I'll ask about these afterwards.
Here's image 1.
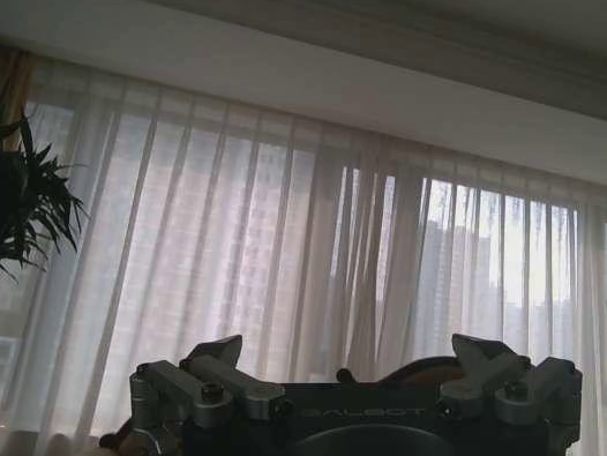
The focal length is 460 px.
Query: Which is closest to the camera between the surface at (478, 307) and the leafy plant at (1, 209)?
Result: the leafy plant at (1, 209)
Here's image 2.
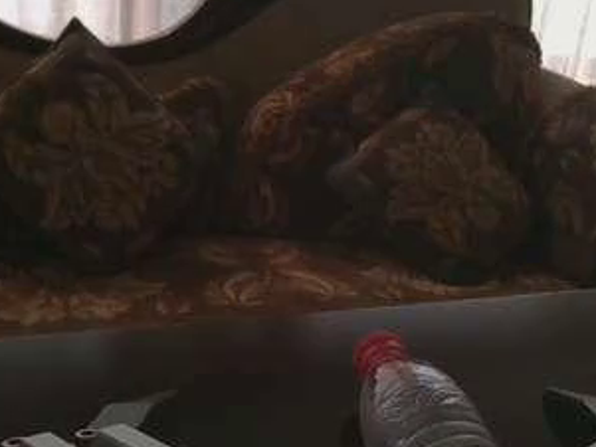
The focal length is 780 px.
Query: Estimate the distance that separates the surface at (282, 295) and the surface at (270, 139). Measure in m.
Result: 0.35 m
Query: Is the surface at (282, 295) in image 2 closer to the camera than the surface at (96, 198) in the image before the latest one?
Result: yes
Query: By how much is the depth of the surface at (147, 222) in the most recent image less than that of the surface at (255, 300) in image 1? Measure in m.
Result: 1.09 m
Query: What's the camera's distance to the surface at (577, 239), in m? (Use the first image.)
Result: 2.93 m
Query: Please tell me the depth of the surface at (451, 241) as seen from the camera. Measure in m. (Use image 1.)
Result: 2.77 m
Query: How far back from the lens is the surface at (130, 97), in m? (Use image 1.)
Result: 2.56 m
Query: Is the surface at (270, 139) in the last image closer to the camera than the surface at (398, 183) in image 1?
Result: yes
